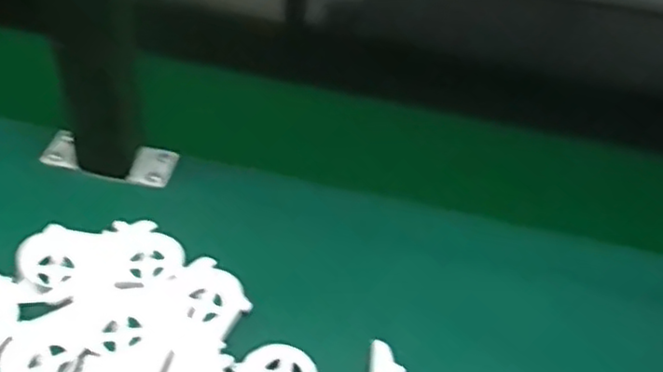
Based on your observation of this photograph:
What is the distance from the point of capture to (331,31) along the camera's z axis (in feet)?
4.402

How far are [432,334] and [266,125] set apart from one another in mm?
243

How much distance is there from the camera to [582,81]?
1322 mm

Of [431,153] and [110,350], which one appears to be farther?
[431,153]

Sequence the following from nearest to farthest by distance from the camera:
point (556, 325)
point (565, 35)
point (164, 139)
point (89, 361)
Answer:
1. point (89, 361)
2. point (556, 325)
3. point (164, 139)
4. point (565, 35)

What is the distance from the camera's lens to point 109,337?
0.423 meters

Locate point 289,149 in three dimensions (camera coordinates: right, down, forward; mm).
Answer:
(-40, -35, 626)

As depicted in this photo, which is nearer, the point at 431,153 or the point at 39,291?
the point at 39,291

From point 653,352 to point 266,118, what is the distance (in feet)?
1.217

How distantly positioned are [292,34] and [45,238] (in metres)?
0.979

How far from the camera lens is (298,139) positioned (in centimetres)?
62.5

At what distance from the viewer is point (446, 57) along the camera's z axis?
1.362 m

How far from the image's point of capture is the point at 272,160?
62.6 centimetres

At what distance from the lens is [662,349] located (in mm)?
494

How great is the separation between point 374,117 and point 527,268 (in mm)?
197

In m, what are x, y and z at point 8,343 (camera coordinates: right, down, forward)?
(-0.204, 0.099, 0.403)

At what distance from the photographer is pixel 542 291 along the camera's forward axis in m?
0.556

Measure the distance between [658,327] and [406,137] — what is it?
0.861ft

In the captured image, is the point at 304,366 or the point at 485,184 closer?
the point at 304,366

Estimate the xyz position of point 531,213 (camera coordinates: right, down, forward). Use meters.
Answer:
(0.176, 0.024, 0.595)

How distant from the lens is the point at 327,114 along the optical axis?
2.067ft

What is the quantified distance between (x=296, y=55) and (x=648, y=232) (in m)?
0.913

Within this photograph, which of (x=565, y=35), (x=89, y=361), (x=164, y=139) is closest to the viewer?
(x=89, y=361)
